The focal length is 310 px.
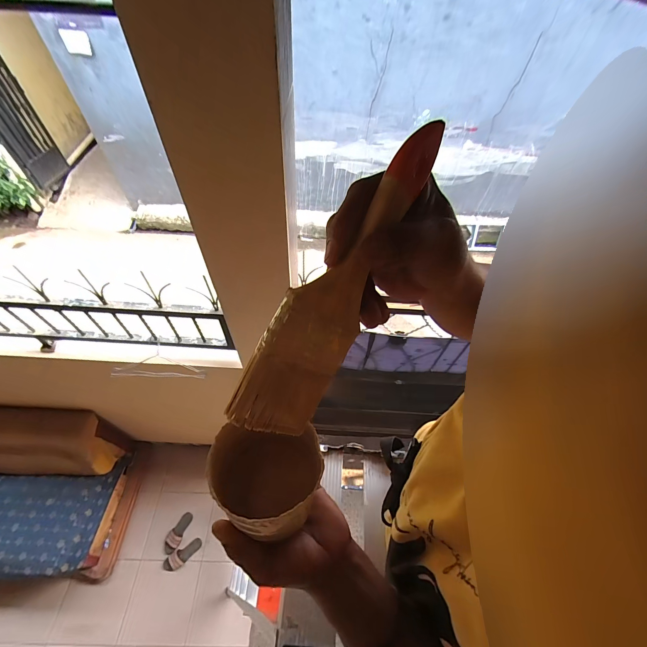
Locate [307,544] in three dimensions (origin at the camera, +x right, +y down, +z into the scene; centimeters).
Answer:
(-1.6, 21.8, 29.9)

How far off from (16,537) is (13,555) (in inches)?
3.49

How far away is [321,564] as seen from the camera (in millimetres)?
291

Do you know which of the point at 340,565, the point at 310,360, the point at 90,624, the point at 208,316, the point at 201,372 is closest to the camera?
the point at 310,360

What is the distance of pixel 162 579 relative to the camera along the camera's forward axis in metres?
1.963

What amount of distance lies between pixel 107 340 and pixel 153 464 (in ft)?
4.598

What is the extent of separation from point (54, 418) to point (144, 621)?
1.333 metres

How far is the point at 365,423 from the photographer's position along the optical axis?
2.343 meters

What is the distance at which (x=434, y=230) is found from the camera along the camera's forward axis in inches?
7.56

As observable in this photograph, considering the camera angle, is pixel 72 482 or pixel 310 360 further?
pixel 72 482

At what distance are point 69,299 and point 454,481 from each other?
1309 mm

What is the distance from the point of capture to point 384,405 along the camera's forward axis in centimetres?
207.4

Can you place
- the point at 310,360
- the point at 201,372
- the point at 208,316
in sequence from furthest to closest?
the point at 201,372
the point at 208,316
the point at 310,360

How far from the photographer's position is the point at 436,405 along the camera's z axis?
2001 mm

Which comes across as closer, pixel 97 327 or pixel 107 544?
pixel 97 327

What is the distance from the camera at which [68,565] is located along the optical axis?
1.698m

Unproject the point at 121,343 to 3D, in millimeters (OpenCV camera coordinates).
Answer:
(-833, 85, 1261)

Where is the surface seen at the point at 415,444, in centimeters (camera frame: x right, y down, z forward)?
(13.1, 17.3, 43.3)

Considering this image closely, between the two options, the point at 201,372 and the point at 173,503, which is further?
the point at 173,503

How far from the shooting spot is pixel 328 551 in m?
0.301

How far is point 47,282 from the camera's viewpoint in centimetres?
100.5

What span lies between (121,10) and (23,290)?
113.0 cm

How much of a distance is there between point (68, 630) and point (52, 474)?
916 mm
